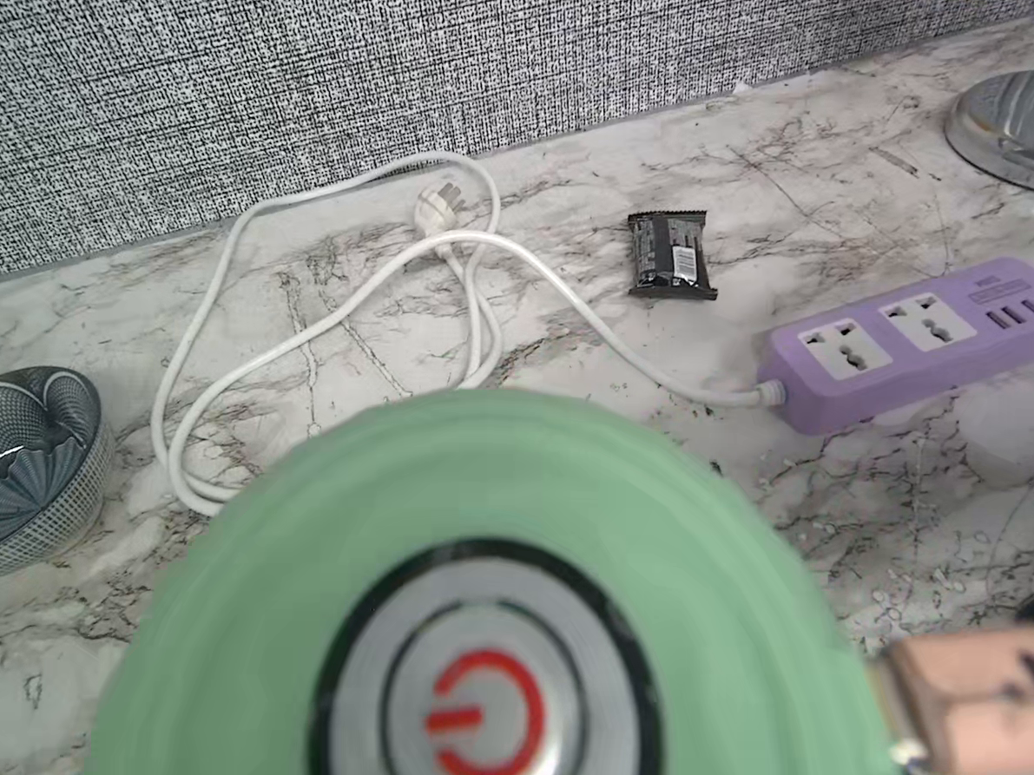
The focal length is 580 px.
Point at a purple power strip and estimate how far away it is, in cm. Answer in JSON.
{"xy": [937, 334], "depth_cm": 30.0}
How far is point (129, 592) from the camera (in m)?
0.292
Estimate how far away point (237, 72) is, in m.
0.462
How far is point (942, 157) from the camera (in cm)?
43.7
